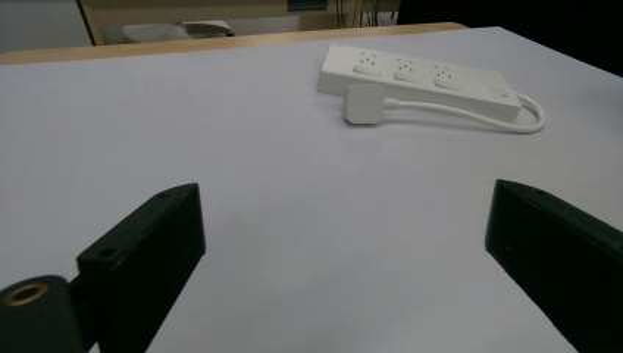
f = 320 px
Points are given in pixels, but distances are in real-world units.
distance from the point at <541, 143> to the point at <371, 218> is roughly 22.5 centimetres
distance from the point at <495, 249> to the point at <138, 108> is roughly 30.7 centimetres
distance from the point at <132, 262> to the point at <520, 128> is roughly 37.3 centimetres
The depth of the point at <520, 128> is 32.9 centimetres.
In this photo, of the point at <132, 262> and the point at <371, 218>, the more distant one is the point at <371, 218>.
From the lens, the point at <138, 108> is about 29.5 centimetres away.
